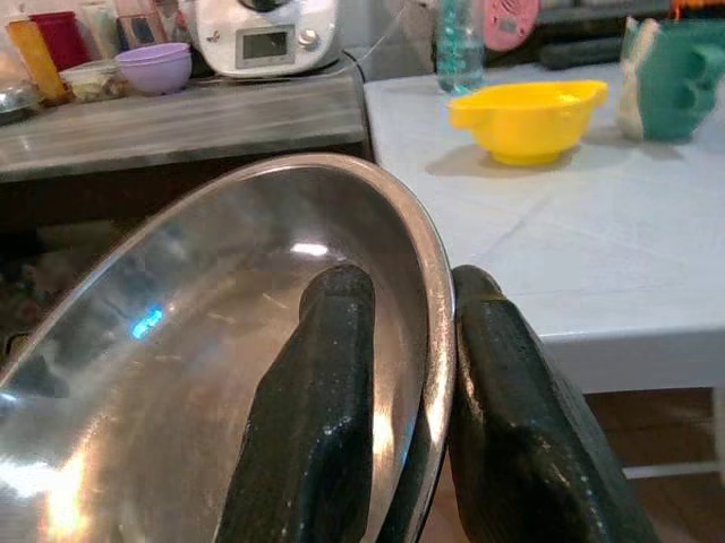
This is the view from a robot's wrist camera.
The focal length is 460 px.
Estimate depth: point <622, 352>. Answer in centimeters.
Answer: Approx. 20.4 centimeters
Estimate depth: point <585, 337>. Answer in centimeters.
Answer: Approx. 20.7 centimeters
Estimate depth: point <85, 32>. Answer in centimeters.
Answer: Approx. 107.3 centimeters
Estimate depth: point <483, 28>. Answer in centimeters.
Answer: Approx. 64.9 centimeters
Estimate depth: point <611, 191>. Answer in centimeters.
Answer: Approx. 33.2 centimeters
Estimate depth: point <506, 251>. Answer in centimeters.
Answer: Approx. 27.6 centimeters
